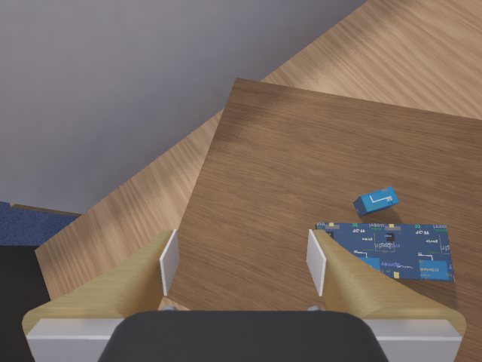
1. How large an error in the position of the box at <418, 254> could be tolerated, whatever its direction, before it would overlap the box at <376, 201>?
~1.6 centimetres
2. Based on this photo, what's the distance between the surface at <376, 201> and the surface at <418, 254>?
~8.2 centimetres
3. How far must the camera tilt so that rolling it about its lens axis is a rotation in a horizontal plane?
~20 deg
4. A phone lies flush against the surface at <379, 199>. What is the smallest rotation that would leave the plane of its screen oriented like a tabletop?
~0 deg
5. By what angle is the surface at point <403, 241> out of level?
~0 deg
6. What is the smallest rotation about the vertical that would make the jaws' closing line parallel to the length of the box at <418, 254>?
~2 deg
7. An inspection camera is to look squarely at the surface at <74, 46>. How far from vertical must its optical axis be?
~90 deg
